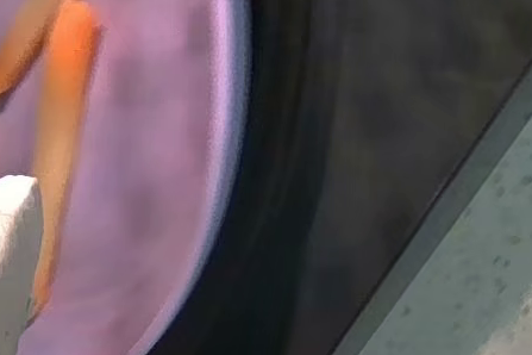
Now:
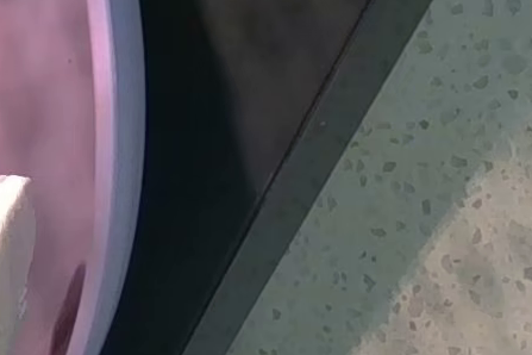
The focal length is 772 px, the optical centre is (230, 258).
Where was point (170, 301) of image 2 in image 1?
[327, 304]
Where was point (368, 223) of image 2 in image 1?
[503, 231]
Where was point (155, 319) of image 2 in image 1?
[311, 319]
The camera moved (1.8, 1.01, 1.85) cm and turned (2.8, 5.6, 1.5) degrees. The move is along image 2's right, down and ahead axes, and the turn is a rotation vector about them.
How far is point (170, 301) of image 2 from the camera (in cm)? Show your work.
Same point in image 1: (327, 304)
Lens distortion: small
Corrected for the turn = (327, 304) rotated by (-2.8, -5.6, -1.5) degrees = (253, 340)
Parallax in x = 253 - 170 = 83 px
Pixels from centre = 253 - 230 = 23 px
Depth = (focal length · move right - pixels from centre · move ahead) / parallax = (772 · 1.8 - 23 · 1.85) / 83 = (1389.6 - 42.55) / 83 = 1347.05 / 83 = 16.2 cm
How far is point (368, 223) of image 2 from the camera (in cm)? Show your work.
Same point in image 1: (503, 231)
Lens distortion: small
Corrected for the turn = (503, 231) rotated by (-2.8, -5.6, -1.5) degrees = (420, 263)
Parallax in x = 420 - 368 = 52 px
Pixels from centre = 420 - 230 = 190 px
Depth = (focal length · move right - pixels from centre · move ahead) / parallax = (772 · 1.8 - 190 · 1.85) / 52 = (1389.6 - 351.5) / 52 = 1038.1 / 52 = 20.0 cm
